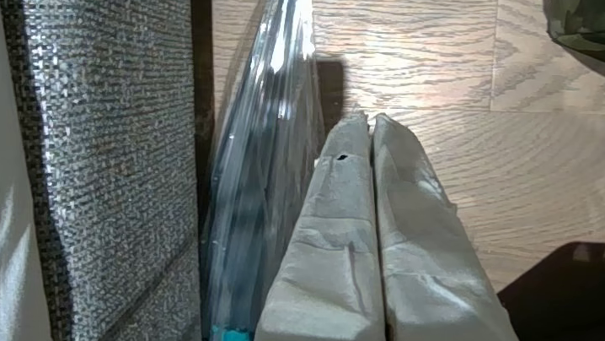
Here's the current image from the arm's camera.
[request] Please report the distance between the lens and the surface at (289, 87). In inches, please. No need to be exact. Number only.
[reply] 20
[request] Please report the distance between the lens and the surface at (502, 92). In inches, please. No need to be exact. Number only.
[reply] 20
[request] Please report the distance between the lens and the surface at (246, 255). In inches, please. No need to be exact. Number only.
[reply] 20
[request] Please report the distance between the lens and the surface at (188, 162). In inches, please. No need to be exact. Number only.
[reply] 16
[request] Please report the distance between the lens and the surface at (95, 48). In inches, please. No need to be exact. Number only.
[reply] 10
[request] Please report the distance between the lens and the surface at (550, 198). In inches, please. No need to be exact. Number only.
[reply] 21
